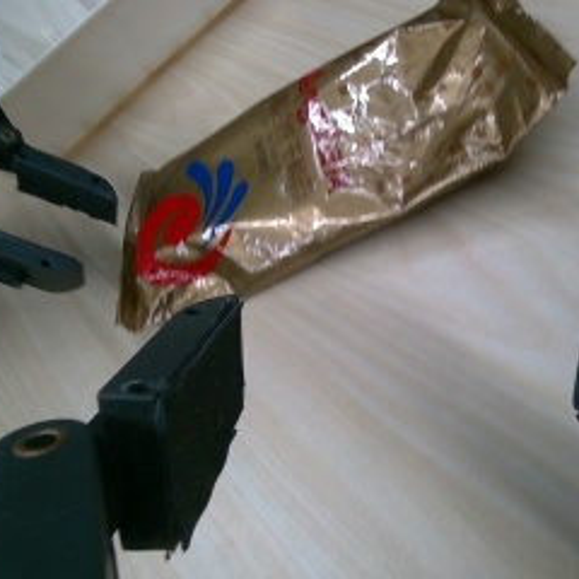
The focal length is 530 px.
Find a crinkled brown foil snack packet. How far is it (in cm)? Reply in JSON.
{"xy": [411, 114], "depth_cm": 19.2}
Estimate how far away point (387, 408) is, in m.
0.171
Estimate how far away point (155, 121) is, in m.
0.306
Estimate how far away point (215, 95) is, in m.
0.295
